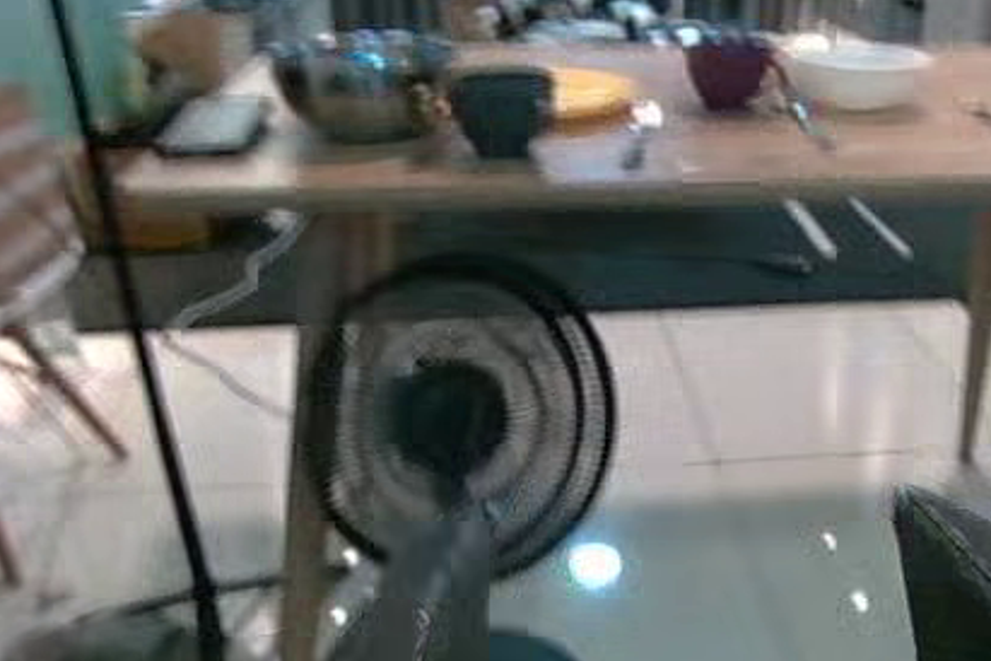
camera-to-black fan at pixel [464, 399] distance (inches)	37
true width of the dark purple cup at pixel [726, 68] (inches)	3
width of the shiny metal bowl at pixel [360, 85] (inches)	5
